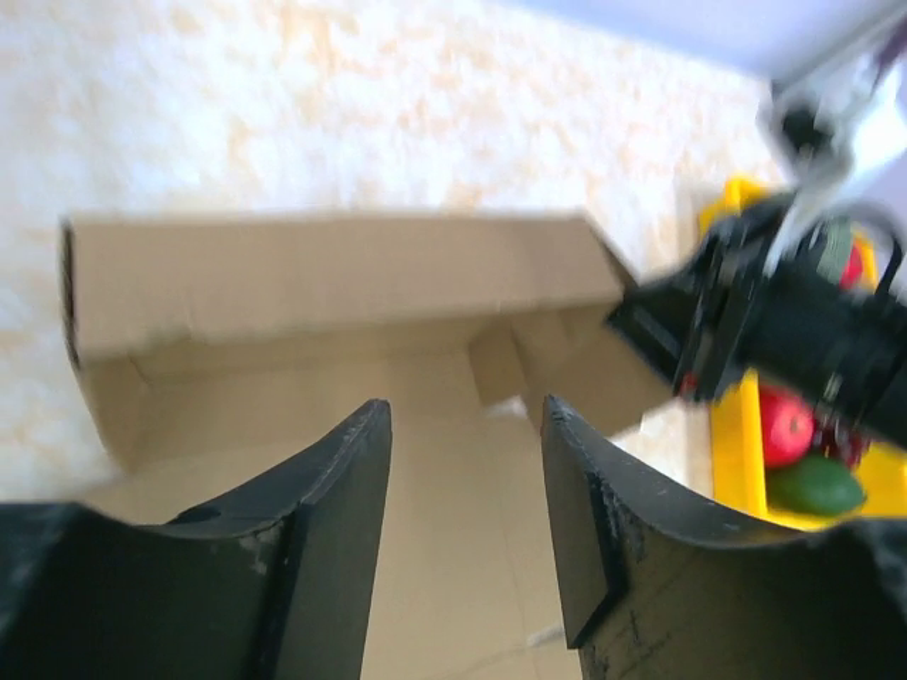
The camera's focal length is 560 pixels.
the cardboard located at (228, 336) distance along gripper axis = 0.05 m
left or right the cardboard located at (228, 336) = left
